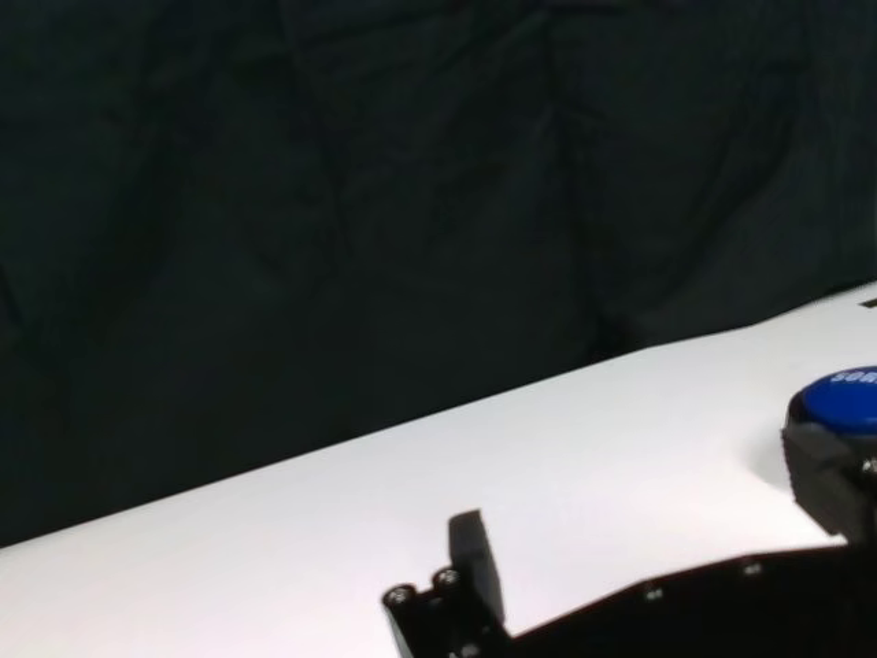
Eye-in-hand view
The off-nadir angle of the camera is 75 degrees.
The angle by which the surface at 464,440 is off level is 0 degrees.
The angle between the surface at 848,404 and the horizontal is 12 degrees.
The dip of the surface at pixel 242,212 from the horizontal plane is 85 degrees.
